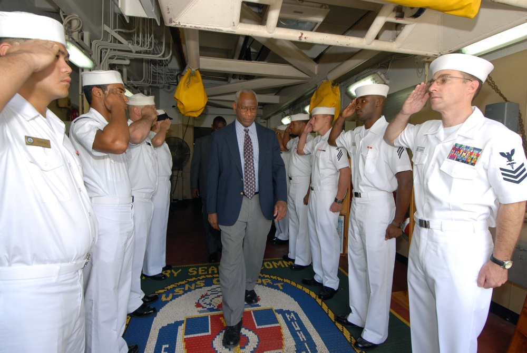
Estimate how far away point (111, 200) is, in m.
2.184
